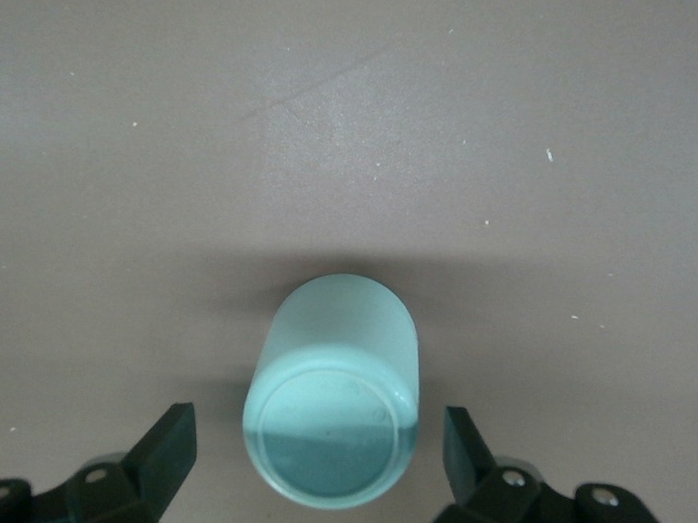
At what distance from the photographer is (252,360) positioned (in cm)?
21.5

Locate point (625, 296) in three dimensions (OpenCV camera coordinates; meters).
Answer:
(0.134, 0.016, 0.204)

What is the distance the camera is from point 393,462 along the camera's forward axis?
0.133 meters

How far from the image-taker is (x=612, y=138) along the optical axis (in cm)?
19.4

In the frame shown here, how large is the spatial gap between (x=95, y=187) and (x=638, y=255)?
266mm

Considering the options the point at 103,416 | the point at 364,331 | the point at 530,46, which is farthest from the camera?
the point at 103,416

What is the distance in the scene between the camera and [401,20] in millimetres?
191

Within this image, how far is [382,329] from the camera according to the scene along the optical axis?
15.8cm

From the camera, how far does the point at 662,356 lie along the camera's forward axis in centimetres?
20.8

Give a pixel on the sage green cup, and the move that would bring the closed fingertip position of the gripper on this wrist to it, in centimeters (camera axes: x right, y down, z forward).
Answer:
(333, 386), offset (0.5, -2.2, -3.5)

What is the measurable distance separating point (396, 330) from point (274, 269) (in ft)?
0.237

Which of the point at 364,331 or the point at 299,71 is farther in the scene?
the point at 299,71

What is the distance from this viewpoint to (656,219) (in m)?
0.199

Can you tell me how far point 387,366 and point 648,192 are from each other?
0.520 feet

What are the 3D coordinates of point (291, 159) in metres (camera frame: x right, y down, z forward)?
(-0.029, -0.049, 0.201)

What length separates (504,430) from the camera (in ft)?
0.709

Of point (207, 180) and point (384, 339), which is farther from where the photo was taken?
point (207, 180)

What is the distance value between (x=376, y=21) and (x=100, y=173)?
151mm
